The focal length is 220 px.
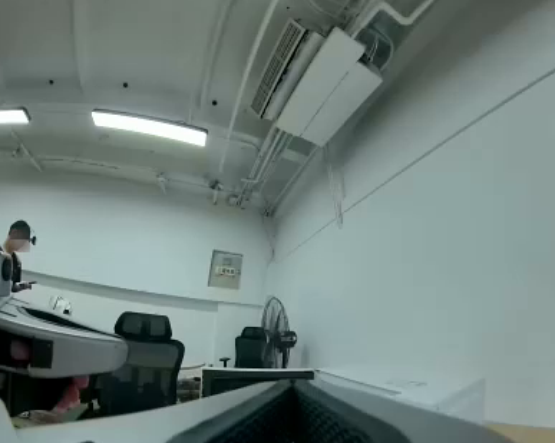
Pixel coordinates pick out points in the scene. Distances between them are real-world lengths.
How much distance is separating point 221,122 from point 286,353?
2.565 m

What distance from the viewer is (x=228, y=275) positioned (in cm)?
299.7

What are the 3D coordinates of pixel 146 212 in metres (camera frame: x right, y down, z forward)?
(-1.905, -0.186, 3.018)

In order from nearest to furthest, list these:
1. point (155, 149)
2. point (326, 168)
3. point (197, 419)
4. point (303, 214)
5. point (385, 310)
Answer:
point (197, 419), point (385, 310), point (326, 168), point (303, 214), point (155, 149)

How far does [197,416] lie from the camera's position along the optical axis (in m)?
0.060

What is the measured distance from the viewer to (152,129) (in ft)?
6.531

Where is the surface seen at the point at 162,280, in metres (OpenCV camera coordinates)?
(-1.575, 0.739, 2.724)

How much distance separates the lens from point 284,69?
1573 millimetres

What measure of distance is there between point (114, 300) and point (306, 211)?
278.2 cm

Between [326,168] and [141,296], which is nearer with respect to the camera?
[326,168]

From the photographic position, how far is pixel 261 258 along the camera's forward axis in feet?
10.590

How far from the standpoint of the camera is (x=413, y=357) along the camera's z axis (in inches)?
32.30

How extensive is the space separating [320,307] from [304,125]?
5.316 feet

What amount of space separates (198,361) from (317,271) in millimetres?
2061

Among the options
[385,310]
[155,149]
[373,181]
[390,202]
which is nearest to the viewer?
[385,310]

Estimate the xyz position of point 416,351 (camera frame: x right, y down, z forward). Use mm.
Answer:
(697, 627, 821)

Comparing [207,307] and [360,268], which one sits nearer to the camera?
[360,268]

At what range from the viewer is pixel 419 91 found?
4.309 feet

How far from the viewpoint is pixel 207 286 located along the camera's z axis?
285.9 cm

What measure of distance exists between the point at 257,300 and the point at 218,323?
63.3cm

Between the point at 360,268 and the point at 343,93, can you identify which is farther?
the point at 343,93

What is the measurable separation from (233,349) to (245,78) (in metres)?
3.026

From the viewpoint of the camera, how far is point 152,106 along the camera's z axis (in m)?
2.315
